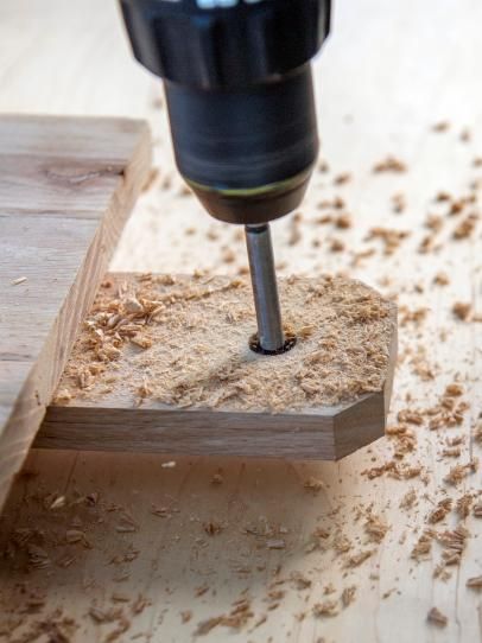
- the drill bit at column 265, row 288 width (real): 0.008 metres
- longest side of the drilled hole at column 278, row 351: 0.016 metres
